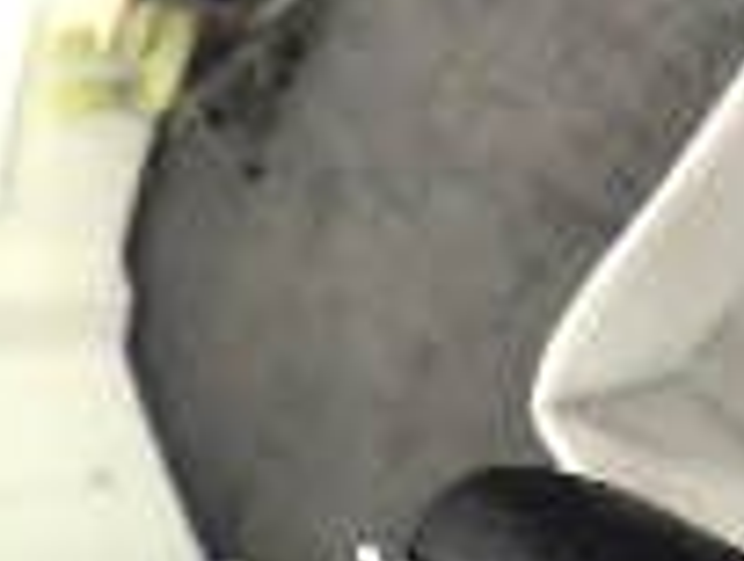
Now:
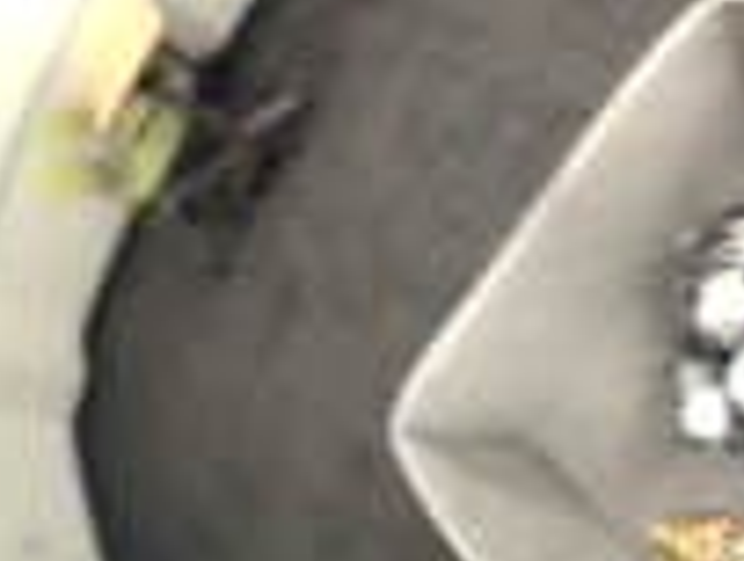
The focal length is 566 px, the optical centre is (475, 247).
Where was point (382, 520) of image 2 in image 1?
[444, 411]
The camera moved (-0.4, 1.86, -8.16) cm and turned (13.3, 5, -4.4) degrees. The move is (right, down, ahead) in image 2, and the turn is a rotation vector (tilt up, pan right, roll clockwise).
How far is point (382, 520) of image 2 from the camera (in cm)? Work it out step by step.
Match in image 1: (444, 411)
Lens distortion: too large to triangulate
Depth by eye ≈ 130.1 cm
